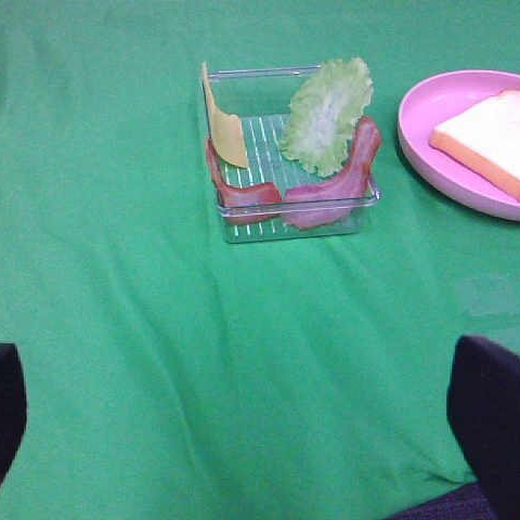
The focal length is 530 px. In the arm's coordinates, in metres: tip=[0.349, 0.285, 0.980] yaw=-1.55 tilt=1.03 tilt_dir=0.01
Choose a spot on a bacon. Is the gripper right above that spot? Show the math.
Bacon: at (348, 184)
Where the gripper would land: below the picture
Error right in the picture ≈ 0.108 m
Error up in the picture ≈ 0.278 m
Picture right, in the arm's axes = (cos(yaw), sin(yaw)) = (cos(-1.55), sin(-1.55)) = (0.021, -1.000)
Picture up, in the arm's axes = (-sin(yaw), cos(yaw)) = (1.000, 0.021)
Move = error right × picture right + error up × picture up = 0.108 × (0.021, -1.000) + 0.278 × (1.000, 0.021) = (0.280, -0.102) m
Goal = tip + move = (0.349, 0.285) + (0.280, -0.102) = (0.629, 0.183) m
Length of the move = √(0.280² + (-0.102)²) = 0.298 m
Lined up (within 0.02 m)? 0.298 ≥ 0.02, so no
